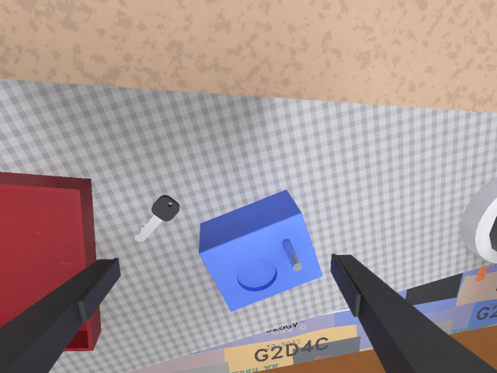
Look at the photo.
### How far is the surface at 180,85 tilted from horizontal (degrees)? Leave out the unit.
0

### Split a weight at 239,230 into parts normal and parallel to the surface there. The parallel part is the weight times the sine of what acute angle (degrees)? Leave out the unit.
90

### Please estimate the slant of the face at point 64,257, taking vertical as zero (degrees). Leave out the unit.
90

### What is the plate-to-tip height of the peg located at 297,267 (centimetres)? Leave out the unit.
2.7

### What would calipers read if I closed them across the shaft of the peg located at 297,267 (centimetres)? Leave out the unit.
0.6

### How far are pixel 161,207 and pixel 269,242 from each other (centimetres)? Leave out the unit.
8.6

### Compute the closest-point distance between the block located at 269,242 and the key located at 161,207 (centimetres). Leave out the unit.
2.1

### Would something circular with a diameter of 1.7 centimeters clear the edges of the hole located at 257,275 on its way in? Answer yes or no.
Yes.

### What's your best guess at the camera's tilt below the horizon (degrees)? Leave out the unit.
66

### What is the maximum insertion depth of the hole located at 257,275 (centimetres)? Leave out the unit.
0.4

